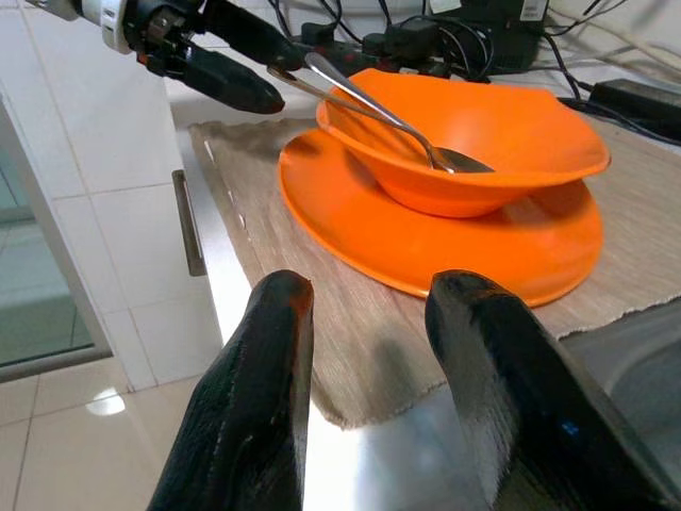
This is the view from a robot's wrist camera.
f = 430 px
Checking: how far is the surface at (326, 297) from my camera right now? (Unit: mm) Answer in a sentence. The z-distance from the camera to the surface at (326, 297) is 210 mm.
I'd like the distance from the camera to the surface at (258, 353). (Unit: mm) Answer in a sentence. From where the picture was taken, the surface at (258, 353) is about 67 mm away.
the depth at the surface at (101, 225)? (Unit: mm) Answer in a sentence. From where the picture was taken, the surface at (101, 225) is about 803 mm away.
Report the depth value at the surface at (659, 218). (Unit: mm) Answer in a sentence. By my estimate, the surface at (659, 218) is 290 mm from the camera.
